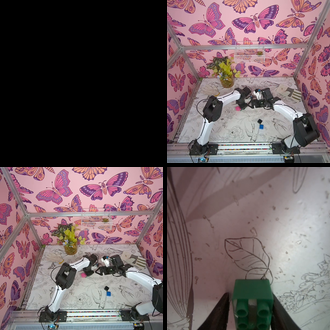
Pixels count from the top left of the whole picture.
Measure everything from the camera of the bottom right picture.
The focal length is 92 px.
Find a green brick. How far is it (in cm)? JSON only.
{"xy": [252, 289], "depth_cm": 7.8}
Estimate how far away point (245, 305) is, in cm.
7.2
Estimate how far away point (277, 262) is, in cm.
7.8
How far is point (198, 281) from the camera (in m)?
0.088
